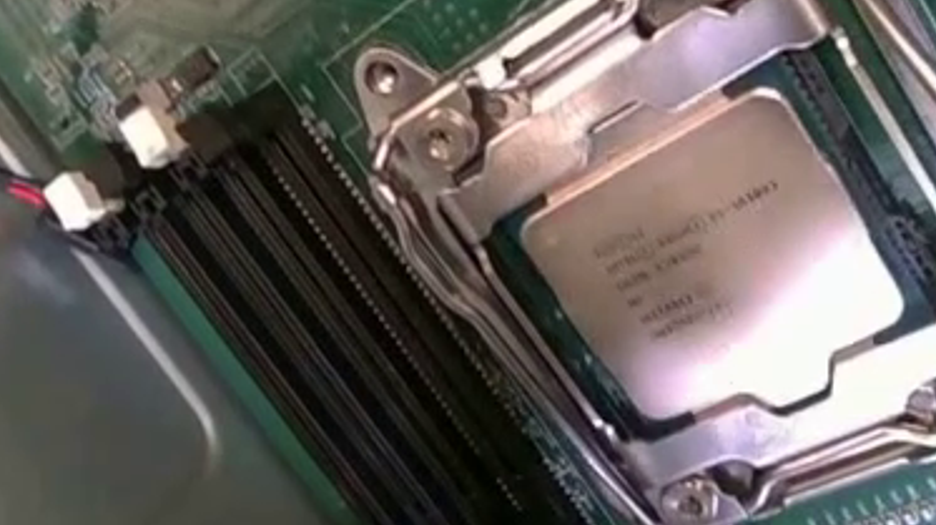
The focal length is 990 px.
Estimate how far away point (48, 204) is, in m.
0.17
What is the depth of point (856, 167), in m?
0.13
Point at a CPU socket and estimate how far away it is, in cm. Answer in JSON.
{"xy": [733, 252], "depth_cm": 13.7}
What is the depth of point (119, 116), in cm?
17.0
